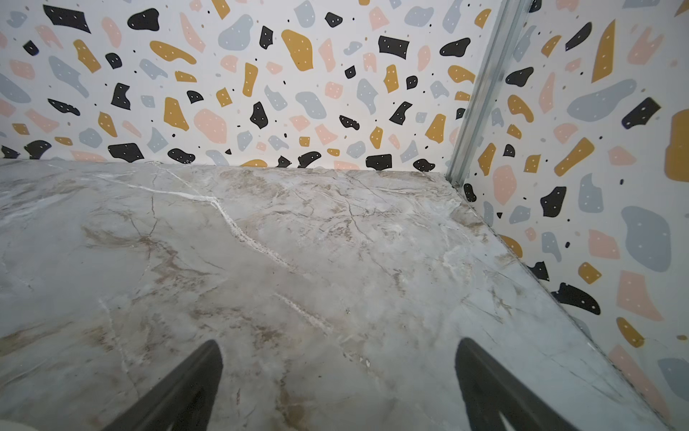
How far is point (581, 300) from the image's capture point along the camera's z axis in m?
0.29

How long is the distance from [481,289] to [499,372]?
0.728ft

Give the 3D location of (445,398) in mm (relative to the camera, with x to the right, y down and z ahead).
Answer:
(79, 128, 179)

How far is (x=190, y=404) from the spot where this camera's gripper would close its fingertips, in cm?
5.0

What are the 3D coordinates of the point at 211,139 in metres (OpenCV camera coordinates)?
(-0.247, -0.135, 0.467)

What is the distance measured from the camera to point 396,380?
18.6 centimetres

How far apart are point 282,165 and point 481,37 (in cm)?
41.7

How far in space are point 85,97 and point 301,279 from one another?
495 millimetres

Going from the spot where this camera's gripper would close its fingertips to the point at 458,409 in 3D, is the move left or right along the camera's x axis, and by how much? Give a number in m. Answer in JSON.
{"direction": "right", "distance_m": 0.088}

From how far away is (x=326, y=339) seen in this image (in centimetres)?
20.7

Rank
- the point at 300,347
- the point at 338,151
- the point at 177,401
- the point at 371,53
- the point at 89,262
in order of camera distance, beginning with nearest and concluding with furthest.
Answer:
the point at 177,401, the point at 300,347, the point at 89,262, the point at 371,53, the point at 338,151

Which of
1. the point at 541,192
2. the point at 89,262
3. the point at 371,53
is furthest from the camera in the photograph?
the point at 371,53

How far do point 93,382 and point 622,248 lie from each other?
0.49 m

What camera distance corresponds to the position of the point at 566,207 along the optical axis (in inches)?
12.39

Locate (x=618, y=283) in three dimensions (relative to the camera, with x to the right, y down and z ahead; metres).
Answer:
(0.301, 0.070, 0.259)

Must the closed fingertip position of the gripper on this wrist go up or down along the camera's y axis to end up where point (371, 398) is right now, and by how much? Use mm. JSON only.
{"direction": "down", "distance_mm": 76}

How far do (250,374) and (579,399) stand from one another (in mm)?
255

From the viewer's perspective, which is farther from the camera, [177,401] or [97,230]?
[97,230]

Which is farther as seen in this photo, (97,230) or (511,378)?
(97,230)

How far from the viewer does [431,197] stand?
41.6 centimetres

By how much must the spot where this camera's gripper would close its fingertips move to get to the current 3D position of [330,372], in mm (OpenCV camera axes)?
(-6, 65, 93)

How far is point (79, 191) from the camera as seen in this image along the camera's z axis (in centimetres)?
35.6

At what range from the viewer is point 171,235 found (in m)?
0.29

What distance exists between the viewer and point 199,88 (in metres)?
0.42

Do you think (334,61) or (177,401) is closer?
(177,401)

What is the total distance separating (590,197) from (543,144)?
95 millimetres

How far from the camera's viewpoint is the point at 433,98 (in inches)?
17.94
